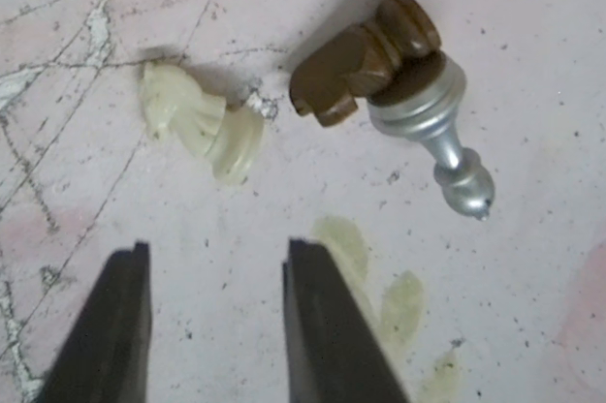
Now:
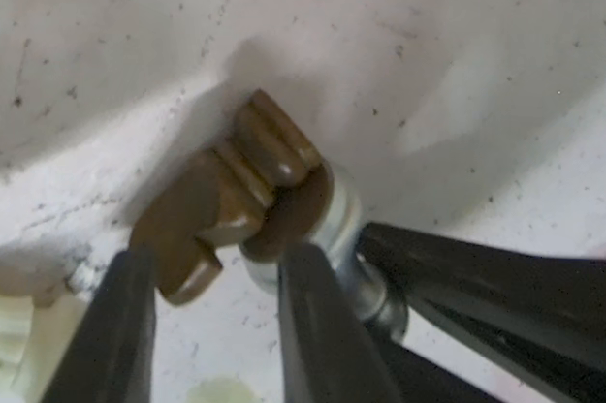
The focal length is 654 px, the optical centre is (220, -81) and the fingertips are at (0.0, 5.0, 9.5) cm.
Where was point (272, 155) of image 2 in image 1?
[407, 33]
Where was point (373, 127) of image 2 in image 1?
[480, 44]
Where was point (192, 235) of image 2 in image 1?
[339, 77]
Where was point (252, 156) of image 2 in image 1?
[391, 31]
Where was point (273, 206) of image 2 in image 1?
[401, 70]
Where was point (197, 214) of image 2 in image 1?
[345, 63]
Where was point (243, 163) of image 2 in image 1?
[384, 34]
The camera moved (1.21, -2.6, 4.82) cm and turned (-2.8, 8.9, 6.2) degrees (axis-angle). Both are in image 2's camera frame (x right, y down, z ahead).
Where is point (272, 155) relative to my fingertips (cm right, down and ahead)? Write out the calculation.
In image 1: (407, 33)
Lens distortion: small
With the camera's turn undone = (407, 33) rotated by (2.8, -8.9, -6.2) degrees = (309, -17)
Disparity in y = -17 - 155 = -172 px
Pixels from centre = -17 - (-81) = 64 px
Depth = (focal length × move down - pixels from centre × move ahead) / disparity = (654 × (-2.6) - 64 × 4.82) / (-172) = (-1700.4 - 308.48) / (-172) = -2008.88 / (-172) = 11.7 cm
Right of the camera ≈ 0.9 cm
Down from the camera ≈ 4.0 cm
From the fingertips = (right, down, depth) - fingertips = (0.9, 4.0, 11.7) - (0.0, 5.0, 9.5) = (0.9, -1.0, 2.2) cm
Would the fingertips close on that exact spot? no
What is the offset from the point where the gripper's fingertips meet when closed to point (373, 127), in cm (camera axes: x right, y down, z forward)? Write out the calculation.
In image 1: (480, 44)
Lens distortion: small
With the camera's turn undone = (480, 44) rotated by (2.8, -8.9, -6.2) degrees = (377, -16)
Disparity in y = -16 - 127 = -143 px
Pixels from centre = -16 - (-81) = 65 px
Depth = (focal length × move down - pixels from centre × move ahead) / disparity = (654 × (-2.6) - 65 × 4.82) / (-143) = (-1700.4 - 313.3) / (-143) = -2013.7 / (-143) = 14.1 cm
Right of the camera ≈ 3.3 cm
Down from the camera ≈ 4.2 cm
From the fingertips = (right, down, depth) - fingertips = (3.3, 4.2, 14.1) - (0.0, 5.0, 9.5) = (3.3, -0.8, 4.6) cm
Would the fingertips close on that exact spot? no
